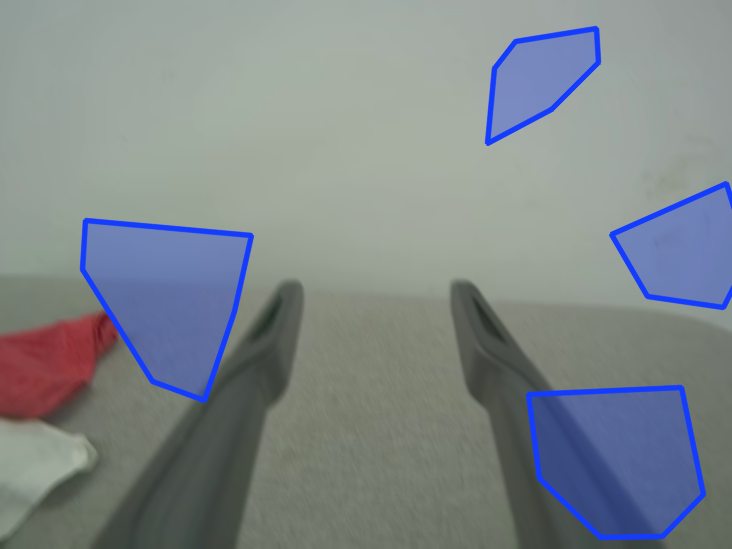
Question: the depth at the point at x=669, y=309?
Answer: 58.6 centimeters.

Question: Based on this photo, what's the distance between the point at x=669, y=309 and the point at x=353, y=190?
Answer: 54.9 centimeters.

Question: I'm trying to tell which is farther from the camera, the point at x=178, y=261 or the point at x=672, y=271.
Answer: The point at x=178, y=261.

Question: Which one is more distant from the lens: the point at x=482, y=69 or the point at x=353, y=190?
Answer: The point at x=353, y=190.

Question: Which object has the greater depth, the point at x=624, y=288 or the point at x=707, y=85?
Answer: The point at x=624, y=288.

